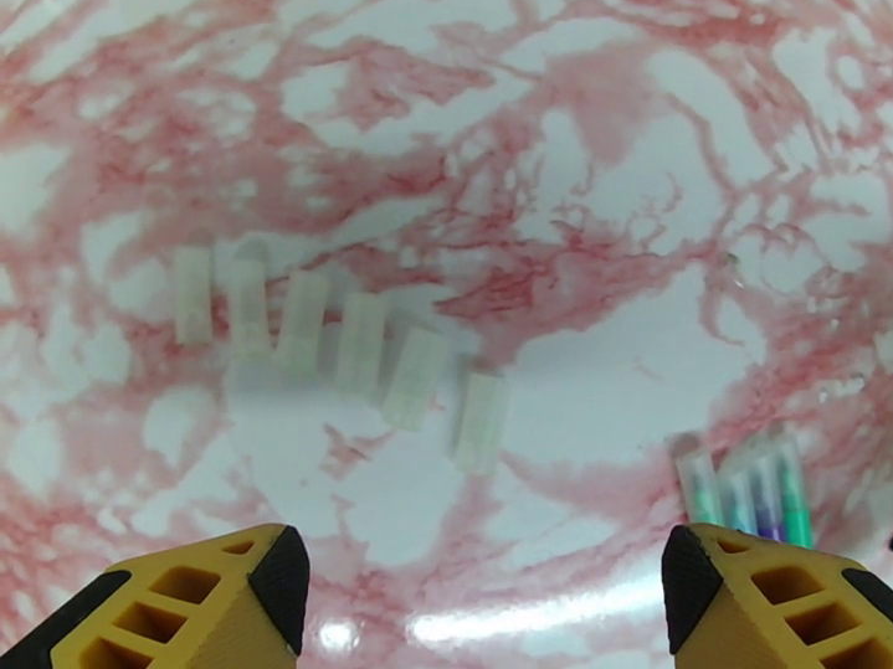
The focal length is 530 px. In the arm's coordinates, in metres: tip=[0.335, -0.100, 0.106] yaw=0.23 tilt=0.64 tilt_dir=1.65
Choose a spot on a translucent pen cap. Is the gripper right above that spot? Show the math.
Translucent pen cap: pixel (694, 466)
Going straight down, the gripper lands at: (460, 471)
Error right in the image ≈ 0.093 m
Error up in the image ≈ -0.002 m
Image right, in the arm's axes = (cos(yaw), sin(yaw)) = (cos(0.23), sin(0.23)) = (0.974, 0.228)
Image up, in the arm's axes = (-sin(yaw), cos(yaw)) = (-0.228, 0.974)
Move = error right · image right + error up · image up = 0.093 · (0.974, 0.228) + (-0.002) · (-0.228, 0.974) = (0.091, 0.019) m
Target = tip + move = (0.335, -0.100) + (0.091, 0.019) = (0.426, -0.081) m
Length of the move = √(0.091² + 0.019²) = 0.093 m
Lined up (within 0.02 m)? 0.093 ≥ 0.02, so no
